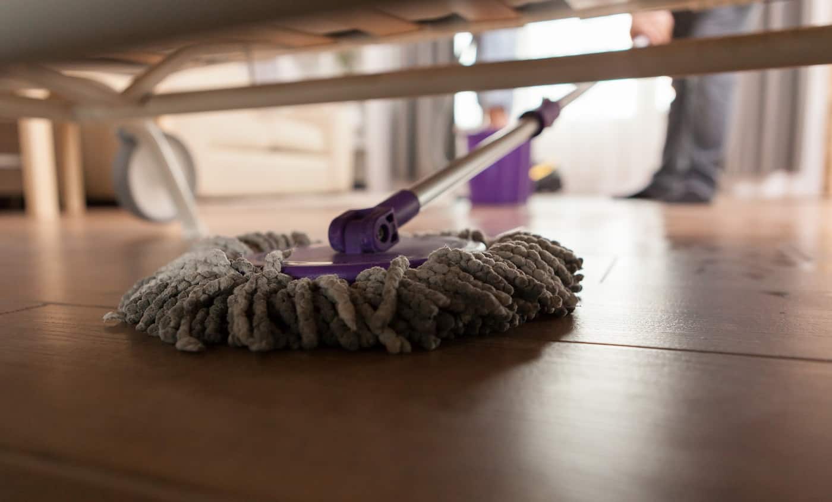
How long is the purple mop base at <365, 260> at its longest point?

Around 0.174 meters

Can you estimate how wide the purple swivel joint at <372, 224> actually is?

Around 0.036 meters

